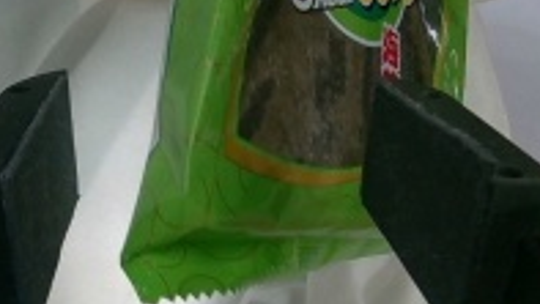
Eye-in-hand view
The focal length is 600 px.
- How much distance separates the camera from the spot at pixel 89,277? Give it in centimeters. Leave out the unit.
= 23.7
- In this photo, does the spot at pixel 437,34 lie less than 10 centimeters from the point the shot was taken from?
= No.
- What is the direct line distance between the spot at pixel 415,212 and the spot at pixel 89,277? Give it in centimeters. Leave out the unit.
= 17.4
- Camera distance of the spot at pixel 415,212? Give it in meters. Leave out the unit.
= 0.098
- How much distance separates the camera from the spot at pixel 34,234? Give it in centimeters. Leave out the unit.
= 8.3
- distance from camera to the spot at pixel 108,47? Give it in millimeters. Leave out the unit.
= 291
